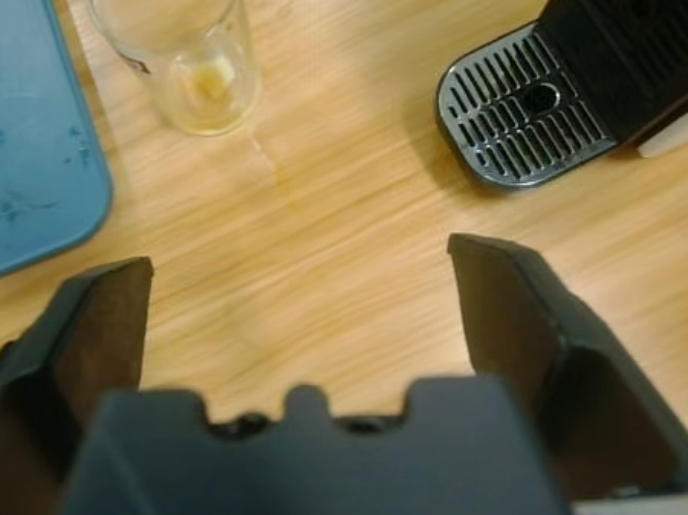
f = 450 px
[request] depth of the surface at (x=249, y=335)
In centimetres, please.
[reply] 25.5
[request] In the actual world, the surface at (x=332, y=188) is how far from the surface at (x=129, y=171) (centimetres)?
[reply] 12.6
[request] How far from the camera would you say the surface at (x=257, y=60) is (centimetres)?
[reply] 29.0
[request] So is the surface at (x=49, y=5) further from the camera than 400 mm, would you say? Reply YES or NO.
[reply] NO
